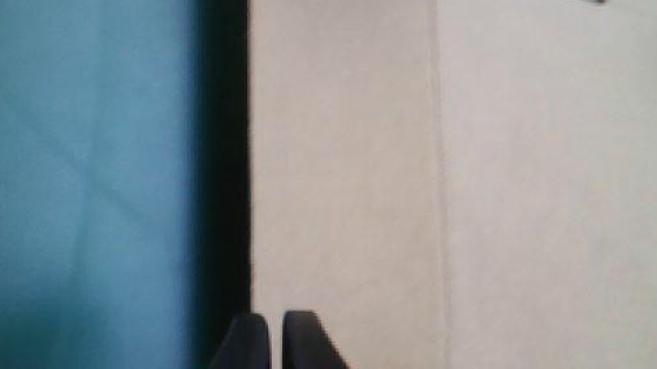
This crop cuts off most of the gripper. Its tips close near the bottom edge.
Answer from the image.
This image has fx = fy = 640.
> How far should the hand move laterally to line up with the teal-green cover seen at (x=39, y=73)?
71 mm left
> How far is the teal-green cover seen at (x=39, y=73) beyond where the jaws currently end, along the gripper axis?
~97 mm
